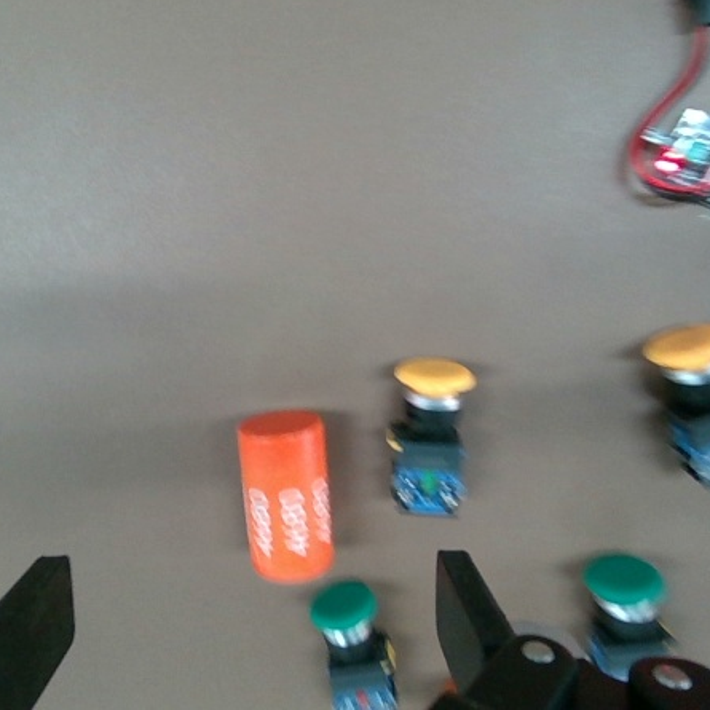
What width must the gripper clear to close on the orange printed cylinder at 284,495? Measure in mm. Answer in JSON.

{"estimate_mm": 46}

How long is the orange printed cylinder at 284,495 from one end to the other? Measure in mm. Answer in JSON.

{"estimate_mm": 91}

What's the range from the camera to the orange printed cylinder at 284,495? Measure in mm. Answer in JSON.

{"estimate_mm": 319}

